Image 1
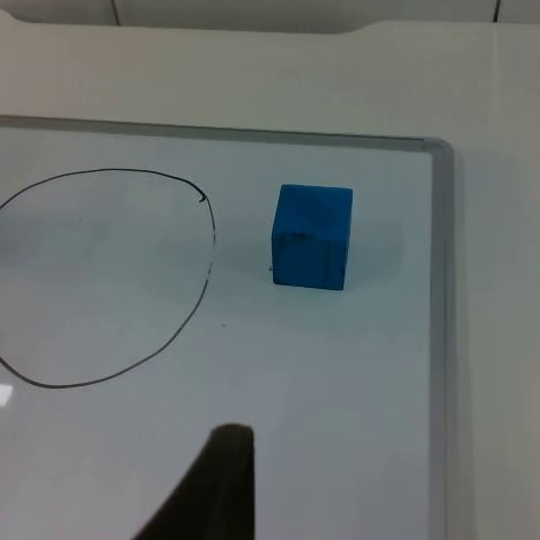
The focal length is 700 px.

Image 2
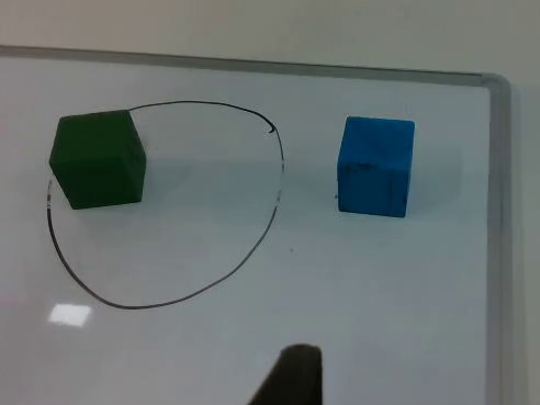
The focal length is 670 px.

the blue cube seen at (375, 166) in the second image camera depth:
44.1 centimetres.
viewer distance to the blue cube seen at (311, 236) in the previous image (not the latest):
44.1 centimetres.
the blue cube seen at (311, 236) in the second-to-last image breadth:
4.9 centimetres.
